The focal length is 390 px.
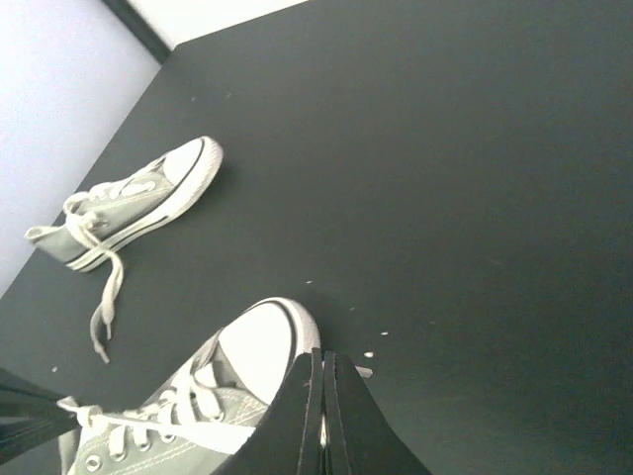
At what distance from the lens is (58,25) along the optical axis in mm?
633

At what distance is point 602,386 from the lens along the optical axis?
0.190 m

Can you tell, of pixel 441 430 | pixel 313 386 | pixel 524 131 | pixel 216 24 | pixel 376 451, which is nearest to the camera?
pixel 376 451

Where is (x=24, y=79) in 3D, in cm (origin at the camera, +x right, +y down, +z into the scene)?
(-45.7, -25.2, 60.6)

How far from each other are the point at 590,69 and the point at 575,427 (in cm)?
24.9

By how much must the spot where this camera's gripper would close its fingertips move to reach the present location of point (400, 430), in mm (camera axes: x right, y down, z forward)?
(48, 79, 130)

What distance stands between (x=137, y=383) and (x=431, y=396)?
26.3cm

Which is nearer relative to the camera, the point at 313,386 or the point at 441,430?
the point at 313,386

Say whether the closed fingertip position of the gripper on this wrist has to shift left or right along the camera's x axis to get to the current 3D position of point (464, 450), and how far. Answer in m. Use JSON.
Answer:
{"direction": "right", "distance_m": 0.028}

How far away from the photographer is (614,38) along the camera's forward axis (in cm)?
28.6

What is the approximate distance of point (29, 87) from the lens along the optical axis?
0.613 meters

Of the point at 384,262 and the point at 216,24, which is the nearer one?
the point at 384,262

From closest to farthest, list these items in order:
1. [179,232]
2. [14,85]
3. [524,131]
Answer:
[524,131] → [179,232] → [14,85]

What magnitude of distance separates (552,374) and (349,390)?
17.4 cm

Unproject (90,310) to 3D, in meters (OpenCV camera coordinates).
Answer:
(-0.258, 0.083, 0.445)

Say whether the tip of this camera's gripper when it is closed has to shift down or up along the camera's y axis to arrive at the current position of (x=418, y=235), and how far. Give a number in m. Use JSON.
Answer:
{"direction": "up", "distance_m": 0.036}

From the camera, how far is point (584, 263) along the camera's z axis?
0.221m

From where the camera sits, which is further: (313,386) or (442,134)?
(442,134)

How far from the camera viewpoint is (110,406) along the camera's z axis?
1.154ft

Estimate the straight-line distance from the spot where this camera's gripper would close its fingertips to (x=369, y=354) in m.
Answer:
0.171

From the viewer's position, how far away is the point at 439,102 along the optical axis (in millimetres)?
341

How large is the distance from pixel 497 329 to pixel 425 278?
0.056 m

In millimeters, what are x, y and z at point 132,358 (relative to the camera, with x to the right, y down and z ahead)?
(-174, 115, 370)

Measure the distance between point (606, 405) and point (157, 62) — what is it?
2.810 feet

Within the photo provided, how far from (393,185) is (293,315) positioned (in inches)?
5.25

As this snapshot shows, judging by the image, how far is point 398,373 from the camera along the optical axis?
0.242 m

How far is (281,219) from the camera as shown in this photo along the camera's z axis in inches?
14.33
